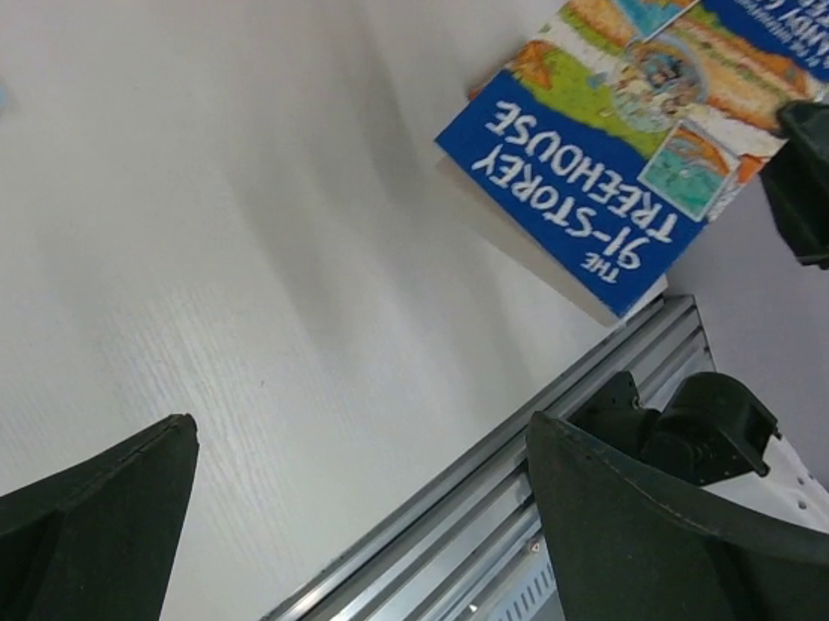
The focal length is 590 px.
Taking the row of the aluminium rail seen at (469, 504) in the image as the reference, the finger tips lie above it.
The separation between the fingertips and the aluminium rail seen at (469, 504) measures 34.6 centimeters.
